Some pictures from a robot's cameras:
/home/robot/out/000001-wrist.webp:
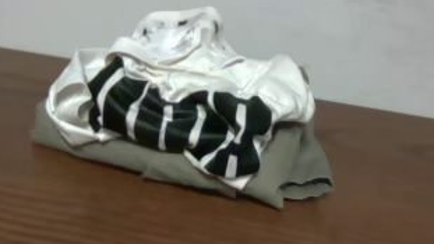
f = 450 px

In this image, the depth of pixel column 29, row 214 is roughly 357 millimetres.
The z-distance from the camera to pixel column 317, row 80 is 602 millimetres.
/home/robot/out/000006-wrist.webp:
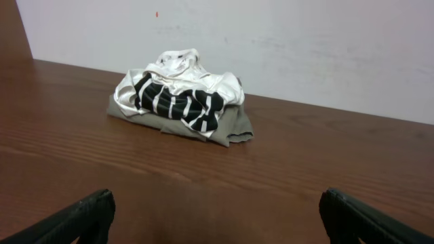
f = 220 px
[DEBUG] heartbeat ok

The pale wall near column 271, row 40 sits 543 millimetres from the camera.
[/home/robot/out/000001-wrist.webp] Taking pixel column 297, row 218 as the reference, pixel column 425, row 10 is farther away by 160 millimetres.
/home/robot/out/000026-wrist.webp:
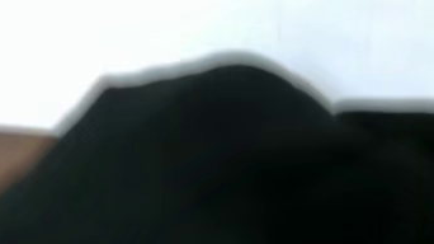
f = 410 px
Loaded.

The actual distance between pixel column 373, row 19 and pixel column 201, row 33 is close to 93 millimetres.
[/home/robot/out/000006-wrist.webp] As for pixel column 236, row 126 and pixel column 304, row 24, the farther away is pixel column 304, row 24.
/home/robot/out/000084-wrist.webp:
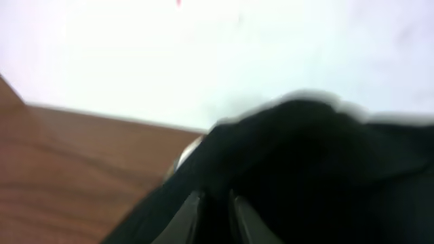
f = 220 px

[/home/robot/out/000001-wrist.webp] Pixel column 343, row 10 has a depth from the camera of 558 millimetres.
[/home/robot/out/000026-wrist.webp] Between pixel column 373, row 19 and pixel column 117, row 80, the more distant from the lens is pixel column 117, row 80.
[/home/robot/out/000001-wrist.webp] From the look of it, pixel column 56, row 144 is 431 millimetres from the camera.
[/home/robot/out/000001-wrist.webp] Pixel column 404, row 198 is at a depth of 422 millimetres.
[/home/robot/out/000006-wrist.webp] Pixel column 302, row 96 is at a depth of 615 millimetres.
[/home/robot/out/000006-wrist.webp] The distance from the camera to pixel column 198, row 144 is 393 millimetres.
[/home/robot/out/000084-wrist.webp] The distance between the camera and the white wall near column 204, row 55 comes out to 219 millimetres.
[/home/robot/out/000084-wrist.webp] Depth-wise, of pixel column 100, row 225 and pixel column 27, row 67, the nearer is pixel column 100, row 225.
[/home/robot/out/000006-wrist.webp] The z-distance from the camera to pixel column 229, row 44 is 554 millimetres.
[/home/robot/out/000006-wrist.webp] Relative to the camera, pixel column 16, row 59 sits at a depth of 573 millimetres.
